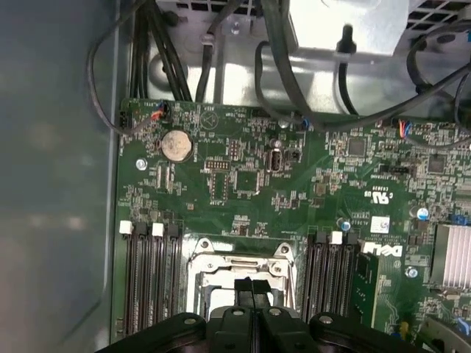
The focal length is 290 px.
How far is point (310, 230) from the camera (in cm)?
20.5
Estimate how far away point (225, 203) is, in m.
0.203
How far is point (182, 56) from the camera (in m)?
0.212
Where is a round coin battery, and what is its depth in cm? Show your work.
Pixel: (176, 146)
Opposite edges: (165, 134), (187, 156)
Span in pixels = √((187 - 165)² + (156 - 134)²) = 31 px
Real span ≈ 2.1 cm
Depth = focal length · real span / span in pixels = 290 · 2.1 / 31 = 19.6 cm
